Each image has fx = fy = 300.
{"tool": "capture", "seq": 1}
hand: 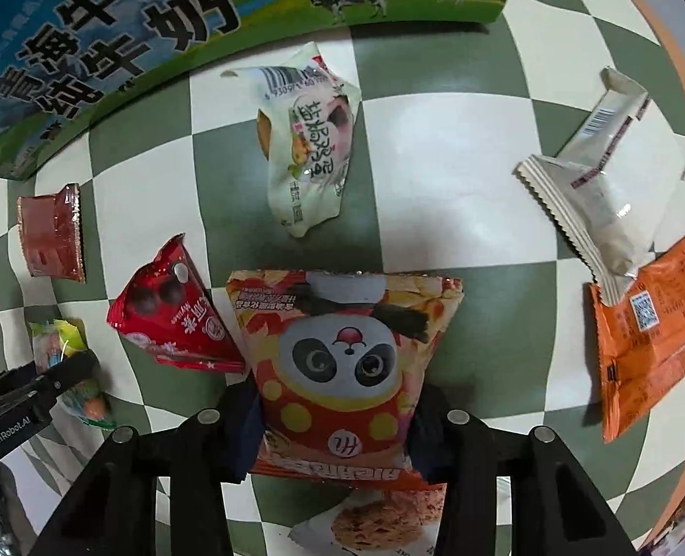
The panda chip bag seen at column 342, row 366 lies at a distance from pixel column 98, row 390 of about 8.3in.
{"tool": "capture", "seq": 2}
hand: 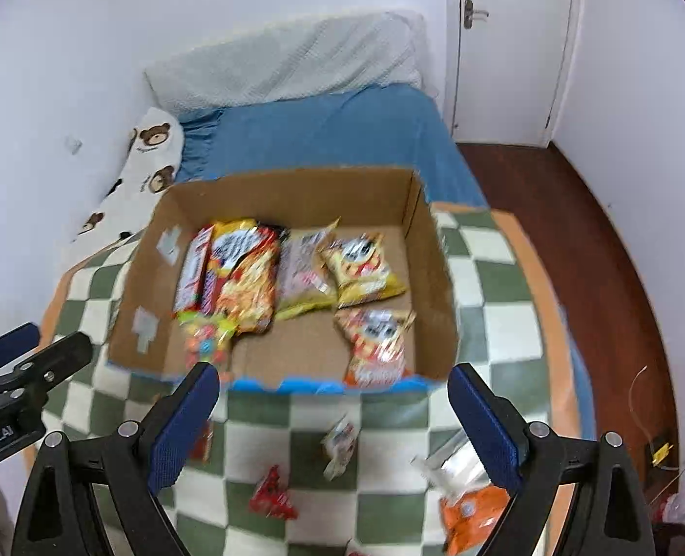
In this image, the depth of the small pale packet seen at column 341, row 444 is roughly 12.1in.
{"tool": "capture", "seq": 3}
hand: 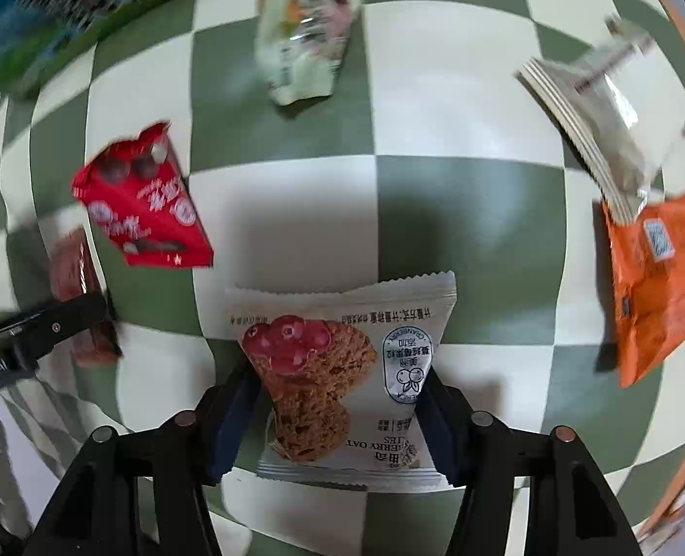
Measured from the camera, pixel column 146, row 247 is 4.7in away.
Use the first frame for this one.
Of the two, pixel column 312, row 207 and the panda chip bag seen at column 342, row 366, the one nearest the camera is the panda chip bag seen at column 342, row 366.
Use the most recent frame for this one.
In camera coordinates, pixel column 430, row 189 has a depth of 3.9in.
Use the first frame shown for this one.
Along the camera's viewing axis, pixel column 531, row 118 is 4.2in out.
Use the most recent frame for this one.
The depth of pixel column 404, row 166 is 3.9in.
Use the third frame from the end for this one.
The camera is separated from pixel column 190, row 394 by 6.0in.
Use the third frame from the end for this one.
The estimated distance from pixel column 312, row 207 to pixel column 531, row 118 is 4.4in.
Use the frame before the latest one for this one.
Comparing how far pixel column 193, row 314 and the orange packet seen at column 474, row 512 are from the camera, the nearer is the orange packet seen at column 474, row 512.
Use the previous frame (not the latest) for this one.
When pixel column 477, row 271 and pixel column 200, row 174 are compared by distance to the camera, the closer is pixel column 477, row 271.
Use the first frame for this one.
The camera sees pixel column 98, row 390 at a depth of 6.5in.
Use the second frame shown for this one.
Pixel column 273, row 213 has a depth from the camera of 17.2in.
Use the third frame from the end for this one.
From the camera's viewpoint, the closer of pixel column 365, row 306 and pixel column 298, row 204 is pixel column 365, row 306.
